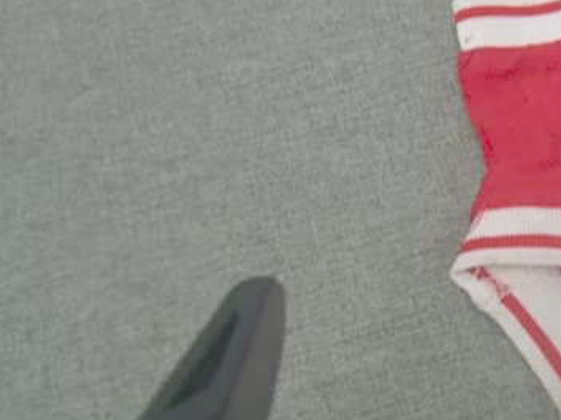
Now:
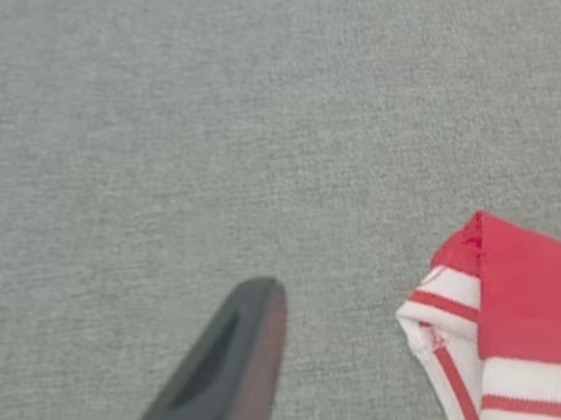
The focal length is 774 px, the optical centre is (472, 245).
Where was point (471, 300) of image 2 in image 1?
[532, 230]
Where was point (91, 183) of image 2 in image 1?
[84, 159]
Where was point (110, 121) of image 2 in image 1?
[87, 84]
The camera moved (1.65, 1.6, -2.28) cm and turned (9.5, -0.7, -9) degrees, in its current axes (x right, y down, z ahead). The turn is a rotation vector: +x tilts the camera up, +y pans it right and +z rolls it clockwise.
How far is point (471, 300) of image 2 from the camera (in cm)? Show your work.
In image 1: (532, 230)
Lens distortion: small
Without the rotation = (532, 230) rotated by (-9.5, 0.7, 9) degrees = (534, 369)
Shift in y = 369 - 300 = 69 px
Pixels from centre = 369 - 245 = 124 px
Depth = (focal length * move down - pixels from centre * move ahead) / shift = (774 * 1.6 - 124 * (-2.28)) / 69 = (1238.4 - (-282.72)) / 69 = 1521.12 / 69 = 22.0 cm
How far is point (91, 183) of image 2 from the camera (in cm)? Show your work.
In image 1: (84, 159)
Lens distortion: small
Without the rotation = (84, 159) rotated by (-9.5, 0.7, 9) degrees = (108, 229)
Shift in y = 229 - 183 = 46 px
Pixels from centre = 229 - 245 = -16 px
Depth = (focal length * move down - pixels from centre * move ahead) / shift = (774 * 1.6 - (-16) * (-2.28)) / 46 = (1238.4 - 36.48) / 46 = 1201.92 / 46 = 26.1 cm
